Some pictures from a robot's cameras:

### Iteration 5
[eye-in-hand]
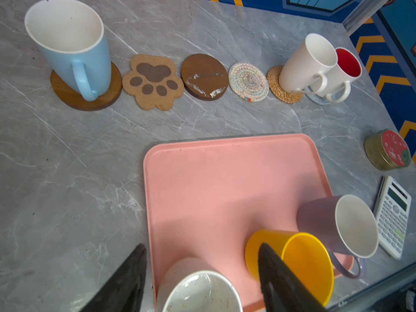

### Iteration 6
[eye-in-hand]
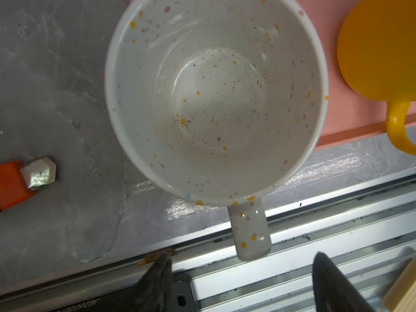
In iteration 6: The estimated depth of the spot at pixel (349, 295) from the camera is 66 millimetres.
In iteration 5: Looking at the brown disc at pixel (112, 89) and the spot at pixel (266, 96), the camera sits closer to the brown disc at pixel (112, 89).
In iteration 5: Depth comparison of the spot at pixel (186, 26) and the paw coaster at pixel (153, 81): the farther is the spot at pixel (186, 26).
